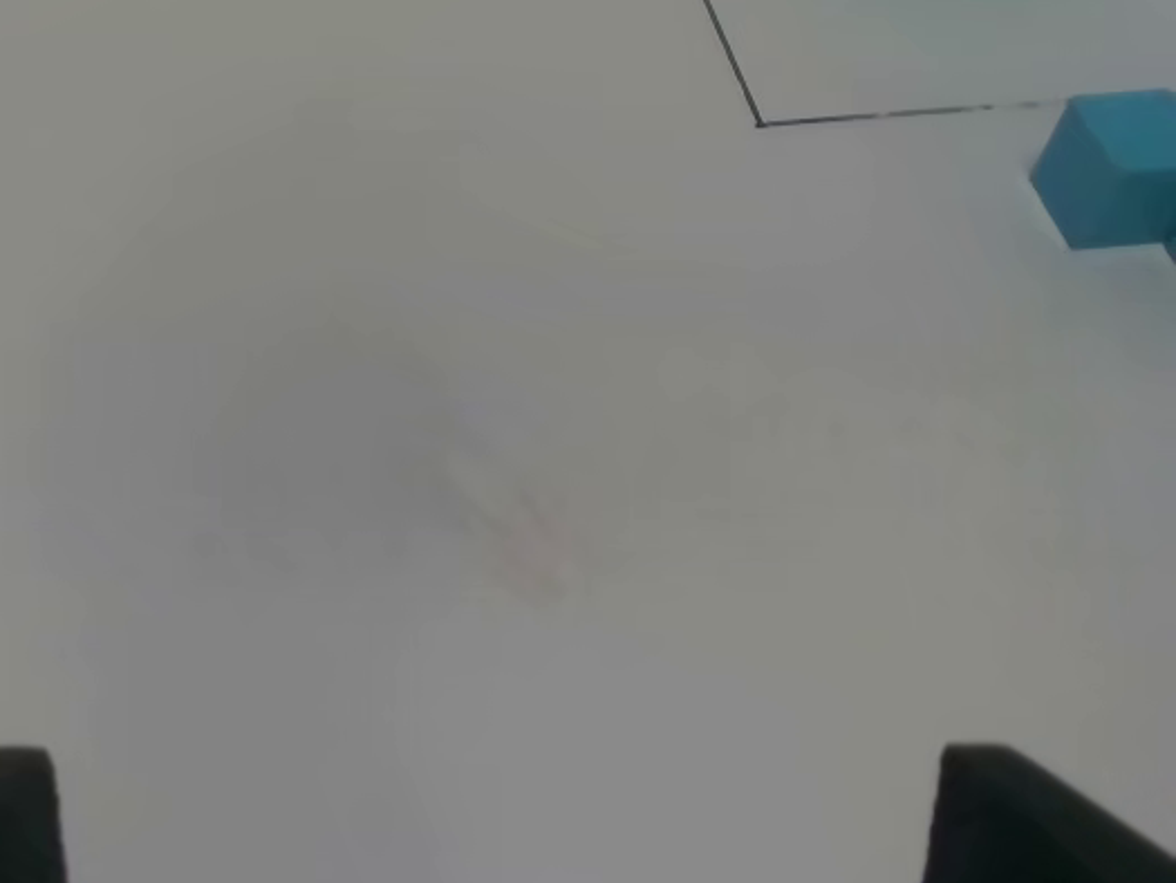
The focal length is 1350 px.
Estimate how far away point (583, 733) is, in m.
0.373
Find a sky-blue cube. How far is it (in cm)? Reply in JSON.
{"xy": [1109, 164], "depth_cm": 48.8}
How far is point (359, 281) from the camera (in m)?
0.464
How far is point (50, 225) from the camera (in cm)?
46.3
